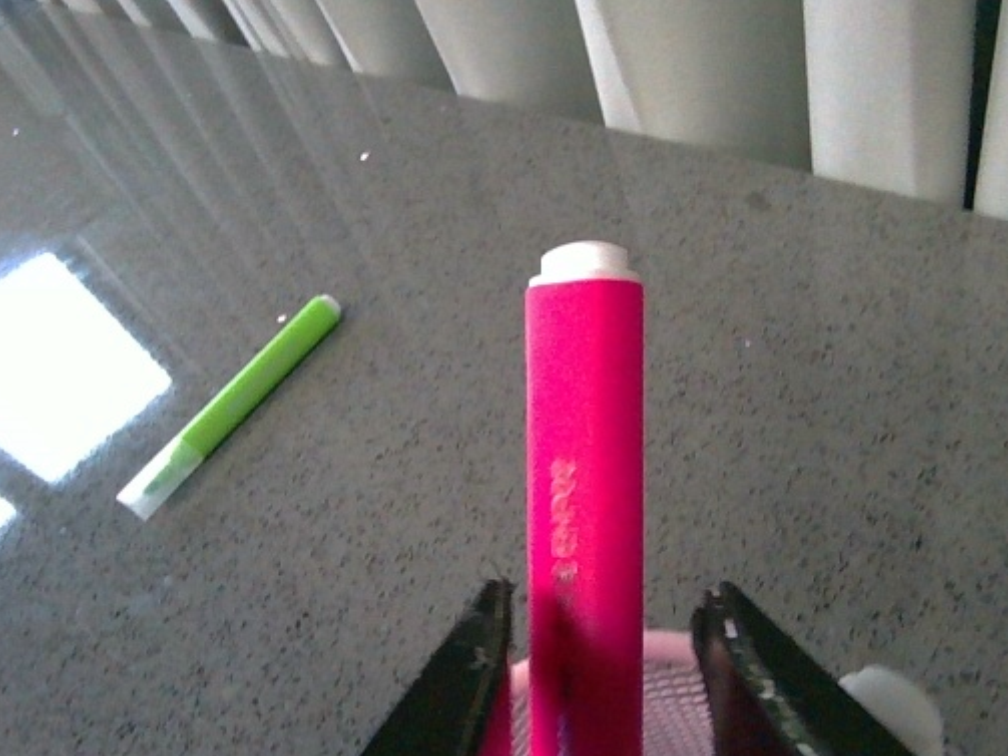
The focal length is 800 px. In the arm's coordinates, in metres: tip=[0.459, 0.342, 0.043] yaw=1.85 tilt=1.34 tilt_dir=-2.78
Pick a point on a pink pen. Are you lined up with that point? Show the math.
Pink pen: pixel (586, 303)
Spot straight below the gripper: (588, 603)
Gap right in the picture ≈ 0.009 m
Gap up in the picture ≈ 0.023 m
Picture right, in the arm's axes = (cos(yaw), sin(yaw)) = (cos(1.85), sin(1.85)) = (-0.276, 0.961)
Picture up, in the arm's axes = (-sin(yaw), cos(yaw)) = (-0.961, -0.276)
Move = gap right × picture right + gap up × picture up = 0.009 × (-0.276, 0.961) + 0.023 × (-0.961, -0.276) = (-0.025, 0.002) m
Target = tip + move = (0.459, 0.342) + (-0.025, 0.002) = (0.434, 0.344) m
Distance to move = √((-0.025)² + 0.002²) = 0.025 m
Lined up (within 0.02 m)? 0.025 ≥ 0.02, so no
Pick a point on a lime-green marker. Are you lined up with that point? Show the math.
Lime-green marker: pixel (313, 323)
Spot straight below the gripper: (588, 603)
Gap right in the picture ≈ -0.149 m
Gap up in the picture ≈ 0.243 m
Picture right, in the arm's axes = (cos(yaw), sin(yaw)) = (cos(1.85), sin(1.85)) = (-0.276, 0.961)
Picture up, in the arm's axes = (-sin(yaw), cos(yaw)) = (-0.961, -0.276)
Move = gap right × picture right + gap up × picture up = -0.149 × (-0.276, 0.961) + 0.243 × (-0.961, -0.276) = (-0.192, -0.210) m
Target = tip + move = (0.459, 0.342) + (-0.192, -0.210) = (0.267, 0.132) m
Distance to move = √((-0.192)² + (-0.210)²) = 0.285 m
Lined up (within 0.02 m)? 0.285 ≥ 0.02, so no
